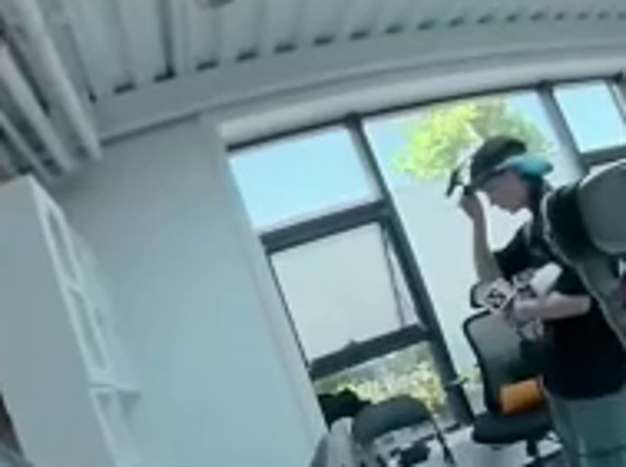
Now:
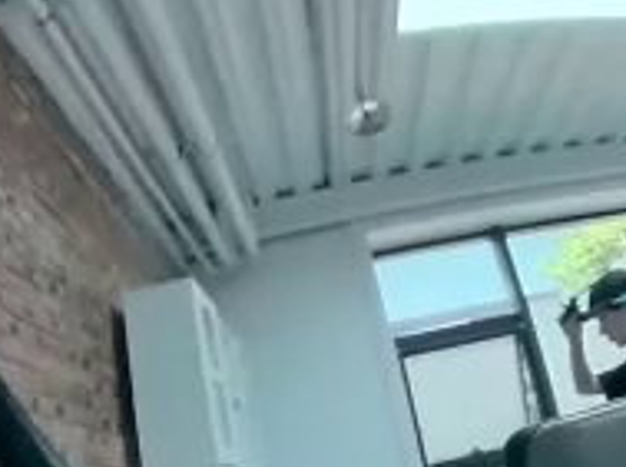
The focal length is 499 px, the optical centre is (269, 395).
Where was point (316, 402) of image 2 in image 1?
[184, 310]
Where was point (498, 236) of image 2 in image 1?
[355, 123]
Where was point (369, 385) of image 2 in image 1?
[237, 285]
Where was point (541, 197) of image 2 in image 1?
[397, 80]
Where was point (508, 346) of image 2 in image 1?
[373, 234]
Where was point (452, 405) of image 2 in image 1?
[324, 299]
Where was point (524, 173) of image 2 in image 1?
[380, 57]
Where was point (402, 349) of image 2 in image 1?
[268, 245]
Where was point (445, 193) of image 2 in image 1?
[299, 79]
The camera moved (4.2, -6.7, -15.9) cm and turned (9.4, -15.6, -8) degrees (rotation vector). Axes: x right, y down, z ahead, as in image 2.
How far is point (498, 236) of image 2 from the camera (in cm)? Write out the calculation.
Match in image 1: (355, 123)
Lens distortion: too large to triangulate
Depth ≈ 314.6 cm
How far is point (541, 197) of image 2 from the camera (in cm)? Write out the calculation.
Match in image 1: (397, 80)
Lens distortion: too large to triangulate
Depth ≈ 285.3 cm
